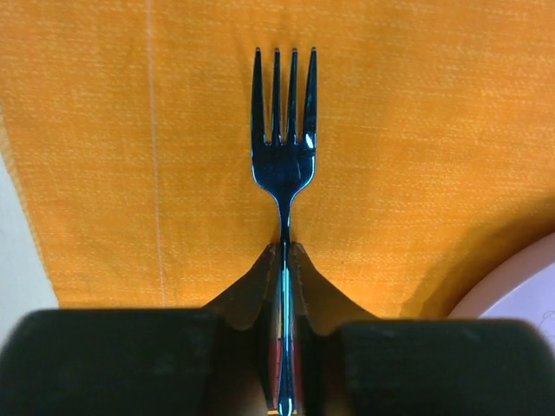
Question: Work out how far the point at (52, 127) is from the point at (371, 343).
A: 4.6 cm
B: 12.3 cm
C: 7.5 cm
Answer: B

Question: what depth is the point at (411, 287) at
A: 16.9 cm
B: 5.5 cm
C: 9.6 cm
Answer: A

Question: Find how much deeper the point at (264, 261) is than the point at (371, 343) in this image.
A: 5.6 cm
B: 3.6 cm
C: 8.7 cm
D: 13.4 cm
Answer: C

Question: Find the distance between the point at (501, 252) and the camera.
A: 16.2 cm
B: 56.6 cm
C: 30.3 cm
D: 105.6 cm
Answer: A

